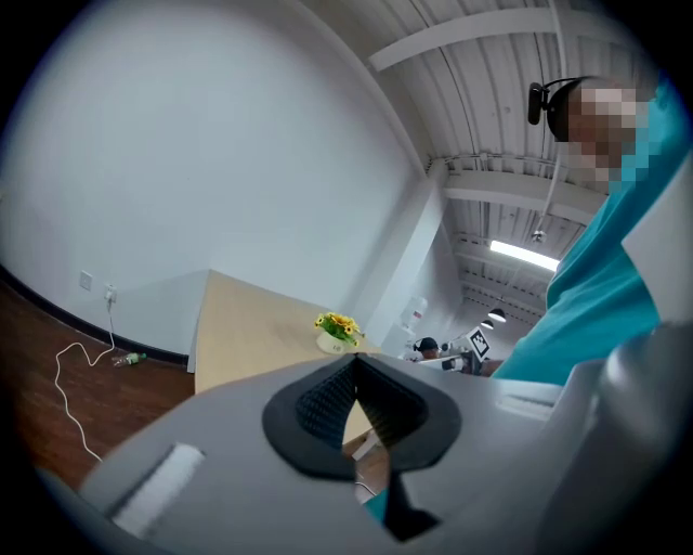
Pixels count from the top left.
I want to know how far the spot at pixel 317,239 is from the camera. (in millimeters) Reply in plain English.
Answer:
Relative to the camera, the spot at pixel 317,239 sits at a depth of 1212mm.
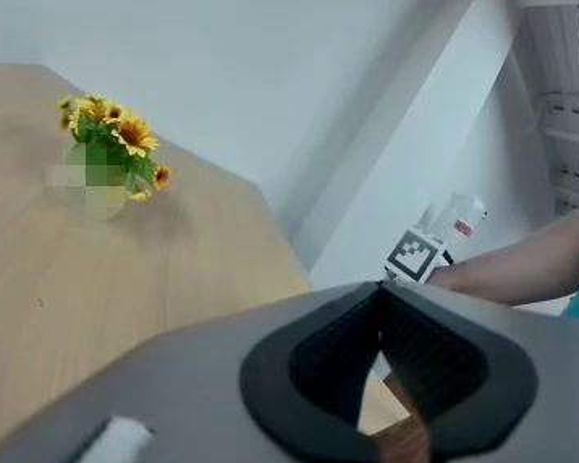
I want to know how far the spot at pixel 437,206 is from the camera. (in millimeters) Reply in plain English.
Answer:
Relative to the camera, the spot at pixel 437,206 sits at a depth of 1670mm.
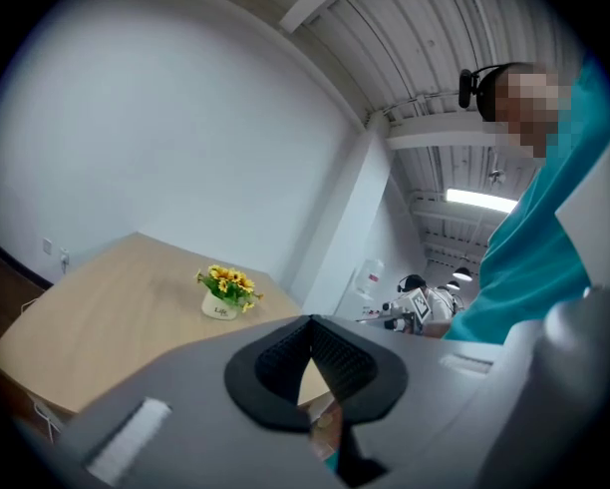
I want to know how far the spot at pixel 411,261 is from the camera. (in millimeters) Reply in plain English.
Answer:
Relative to the camera, the spot at pixel 411,261 sits at a depth of 3546mm.
